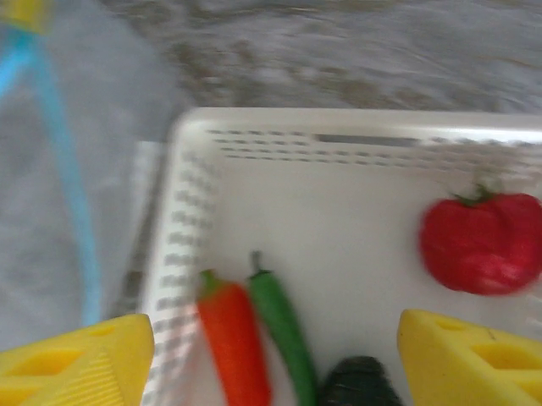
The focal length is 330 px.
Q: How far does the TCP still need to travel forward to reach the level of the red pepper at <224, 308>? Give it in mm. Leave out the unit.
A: 118
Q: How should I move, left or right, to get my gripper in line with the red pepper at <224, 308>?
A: left
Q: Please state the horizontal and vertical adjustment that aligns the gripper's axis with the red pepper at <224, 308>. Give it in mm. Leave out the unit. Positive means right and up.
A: [-35, -102]
